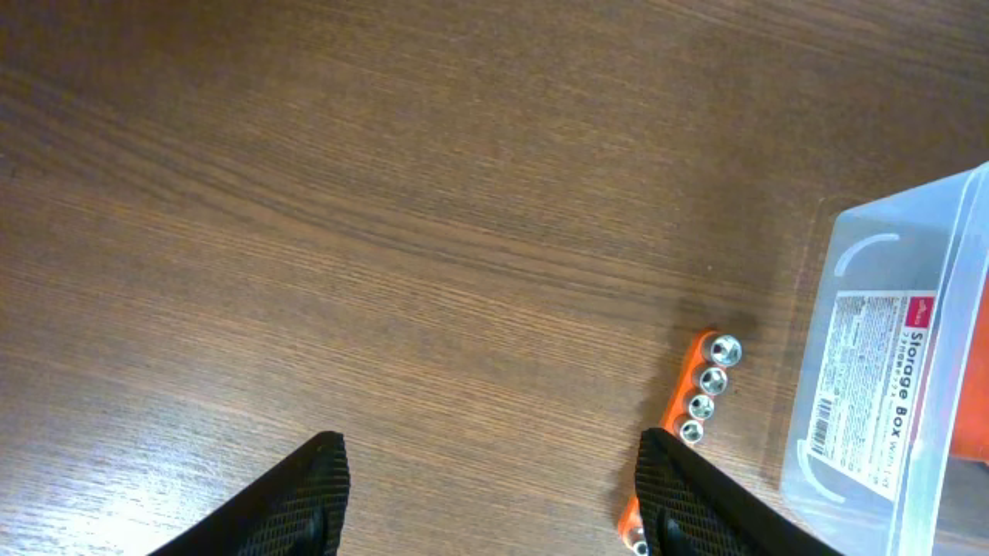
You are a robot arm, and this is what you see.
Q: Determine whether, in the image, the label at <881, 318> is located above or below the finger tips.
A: Above.
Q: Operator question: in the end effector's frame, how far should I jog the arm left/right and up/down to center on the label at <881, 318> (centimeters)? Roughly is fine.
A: Right by 19 cm / down by 5 cm.
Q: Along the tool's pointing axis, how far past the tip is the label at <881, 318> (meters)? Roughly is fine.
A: 0.14 m.
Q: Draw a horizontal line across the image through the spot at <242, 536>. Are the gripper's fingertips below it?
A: No.
